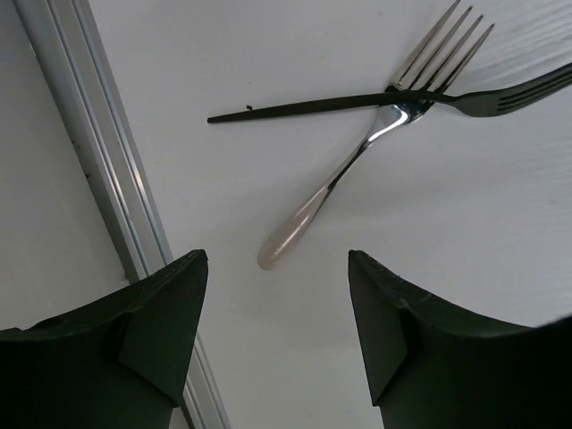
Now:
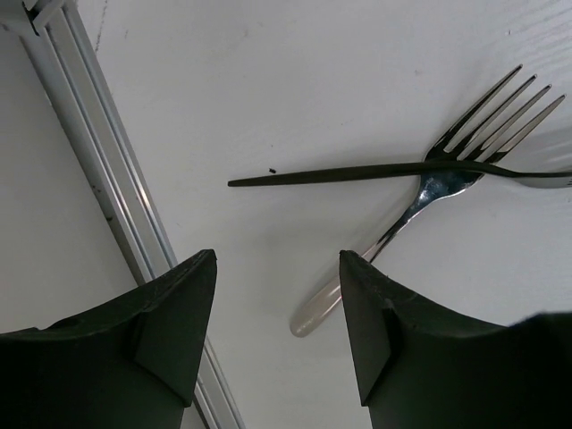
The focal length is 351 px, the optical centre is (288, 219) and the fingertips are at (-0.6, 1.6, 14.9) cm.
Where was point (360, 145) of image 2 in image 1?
[328, 81]
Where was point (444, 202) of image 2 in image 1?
[399, 133]
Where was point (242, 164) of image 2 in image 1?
[221, 101]
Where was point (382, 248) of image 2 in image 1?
[342, 177]
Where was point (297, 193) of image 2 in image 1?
[270, 127]
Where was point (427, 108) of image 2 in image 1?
[388, 44]
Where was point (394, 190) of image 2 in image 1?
[355, 123]
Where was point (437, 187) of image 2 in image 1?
[393, 116]
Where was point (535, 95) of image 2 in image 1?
[473, 24]
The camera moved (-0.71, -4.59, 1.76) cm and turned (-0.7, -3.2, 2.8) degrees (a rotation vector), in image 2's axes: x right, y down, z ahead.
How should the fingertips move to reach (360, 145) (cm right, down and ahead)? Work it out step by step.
Match in image 1: (328, 81)
Lens distortion: small
Corrected for the turn = (328, 81) rotated by (0.7, 3.2, -2.8) degrees = (341, 73)
Disparity in y = 73 − 145 = -72 px
Pixels from centre = 73 − 219 = -146 px
Depth = (focal length × move down − pixels from centre × move ahead) / disparity = (351 × (-4.59) − (-146) × 1.76) / (-72) = (-1611.09 − (-256.96)) / (-72) = -1354.13 / (-72) = 18.8 cm
Right of the camera = (x − centre x) × depth / focal length = (360 − 288) × 18.8 / 351 = 3.9 cm
Down from the camera = (y − centre y) × depth / focal length = (145 − 219) × 18.8 / 351 = -4.0 cm
Offset = (right, down, depth) − fingertips = (3.9, -4.0, 18.8) − (-0.6, 1.6, 14.9) = (4.5, -5.6, 3.9) cm
If I closed now, would that point be between the fingertips? no
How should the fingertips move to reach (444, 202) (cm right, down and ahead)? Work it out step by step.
Match in image 1: (399, 133)
Lens distortion: small
Corrected for the turn = (399, 133) rotated by (0.7, 3.2, -2.8) degrees = (417, 121)
Disparity in y = 121 − 202 = -81 px
Pixels from centre = 121 − 219 = -98 px
Depth = (focal length × move down − pixels from centre × move ahead) / disparity = (351 × (-4.59) − (-98) × 1.76) / (-81) = (-1611.09 − (-172.48)) / (-81) = -1438.61 / (-81) = 17.8 cm
Right of the camera = (x − centre x) × depth / focal length = (444 − 288) × 17.8 / 351 = 7.9 cm
Down from the camera = (y − centre y) × depth / focal length = (202 − 219) × 17.8 / 351 = -0.9 cm
Offset = (right, down, depth) − fingertips = (7.9, -0.9, 17.8) − (-0.6, 1.6, 14.9) = (8.5, -2.5, 2.9) cm
If I closed now, would that point be between the fingertips? no
